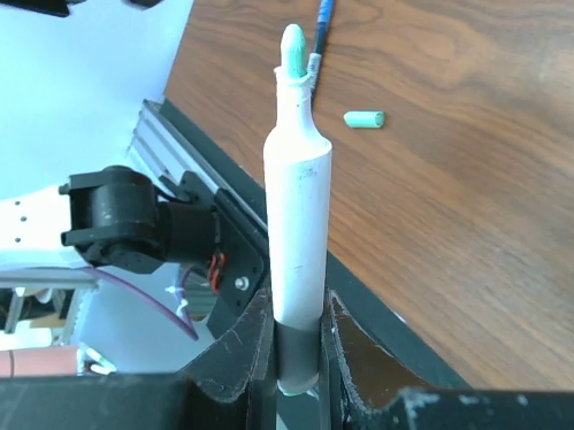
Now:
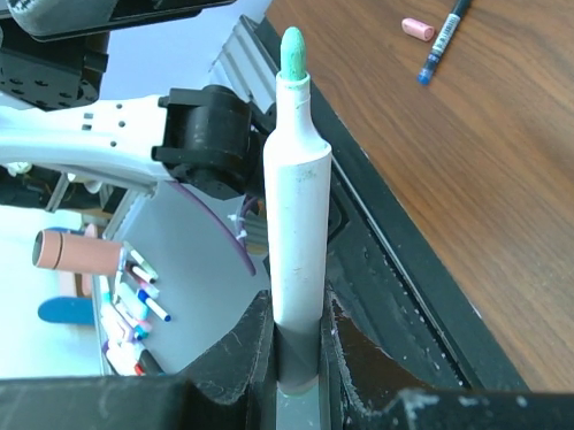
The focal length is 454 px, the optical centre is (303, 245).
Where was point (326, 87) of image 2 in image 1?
[227, 145]
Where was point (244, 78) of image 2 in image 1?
[158, 157]
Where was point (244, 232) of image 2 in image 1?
[185, 302]
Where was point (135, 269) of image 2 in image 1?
[93, 367]
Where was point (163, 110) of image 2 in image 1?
[66, 197]
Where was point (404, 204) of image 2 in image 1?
hidden
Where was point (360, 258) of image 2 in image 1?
hidden
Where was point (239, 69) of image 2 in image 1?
[152, 150]
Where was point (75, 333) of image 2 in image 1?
out of view
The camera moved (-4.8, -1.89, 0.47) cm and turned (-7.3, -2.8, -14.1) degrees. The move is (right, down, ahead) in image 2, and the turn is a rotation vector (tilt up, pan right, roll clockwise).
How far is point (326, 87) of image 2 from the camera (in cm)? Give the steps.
In image 1: (227, 145)
Lens distortion: small
Corrected for the turn = (227, 145) rotated by (7.3, 2.8, 14.1) degrees = (282, 70)
Parallax in x = 282 - 326 = -44 px
Pixels from centre = 282 - 303 = -21 px
Depth = (focal length * move right - pixels from centre * move ahead) / parallax = (454 * (-4.8) - (-21) * 0.47) / (-44) = (-2179.2 - (-9.87)) / (-44) = -2169.33 / (-44) = 49.3 cm
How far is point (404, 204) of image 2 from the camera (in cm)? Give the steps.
In image 1: hidden, so can't triangulate
Estimated depth ~ 38.2 cm
